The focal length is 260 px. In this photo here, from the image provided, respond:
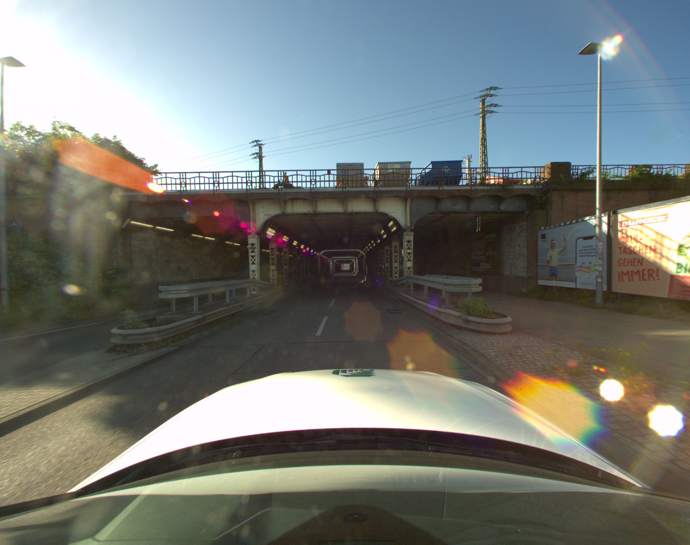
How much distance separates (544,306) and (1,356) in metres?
15.1

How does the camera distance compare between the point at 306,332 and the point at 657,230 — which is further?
the point at 657,230

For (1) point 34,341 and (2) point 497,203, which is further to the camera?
(2) point 497,203

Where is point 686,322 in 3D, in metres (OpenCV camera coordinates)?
(8.10, 1.22, 6.20)

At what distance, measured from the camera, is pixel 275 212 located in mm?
13140

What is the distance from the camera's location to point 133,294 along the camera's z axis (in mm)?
12749

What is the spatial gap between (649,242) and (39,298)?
67.4 ft

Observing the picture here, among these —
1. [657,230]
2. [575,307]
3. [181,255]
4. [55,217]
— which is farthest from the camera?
[181,255]

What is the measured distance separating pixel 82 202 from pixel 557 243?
21748 millimetres

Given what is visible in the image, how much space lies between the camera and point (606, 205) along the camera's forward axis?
41.2 ft

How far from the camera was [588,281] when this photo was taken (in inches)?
380

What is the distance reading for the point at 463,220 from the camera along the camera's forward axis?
16.0 meters

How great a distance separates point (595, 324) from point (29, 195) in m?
22.2

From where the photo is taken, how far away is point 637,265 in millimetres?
7931

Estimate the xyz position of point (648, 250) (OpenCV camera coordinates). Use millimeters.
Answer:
(8866, -597, 7654)

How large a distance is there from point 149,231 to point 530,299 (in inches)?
759

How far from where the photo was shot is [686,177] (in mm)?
12793

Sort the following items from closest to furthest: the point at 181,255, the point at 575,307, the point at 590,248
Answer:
the point at 575,307 < the point at 590,248 < the point at 181,255

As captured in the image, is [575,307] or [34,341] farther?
[575,307]

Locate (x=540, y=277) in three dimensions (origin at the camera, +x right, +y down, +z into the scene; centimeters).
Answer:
(910, 29, 1232)

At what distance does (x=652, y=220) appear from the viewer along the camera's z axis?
755cm

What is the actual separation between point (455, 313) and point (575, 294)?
712cm

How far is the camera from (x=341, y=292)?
19392 millimetres
